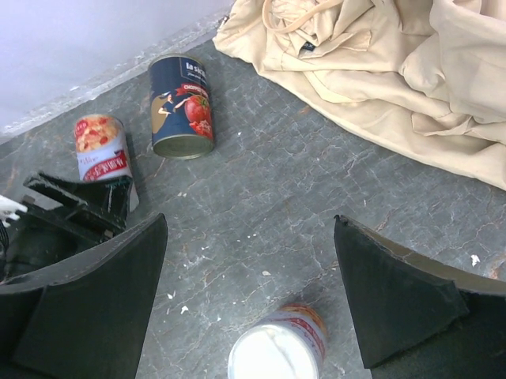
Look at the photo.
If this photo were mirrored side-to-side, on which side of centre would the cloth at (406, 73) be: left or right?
left

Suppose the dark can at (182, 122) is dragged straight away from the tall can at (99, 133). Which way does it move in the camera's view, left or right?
right

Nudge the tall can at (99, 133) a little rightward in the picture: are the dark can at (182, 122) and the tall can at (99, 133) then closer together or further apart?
closer together

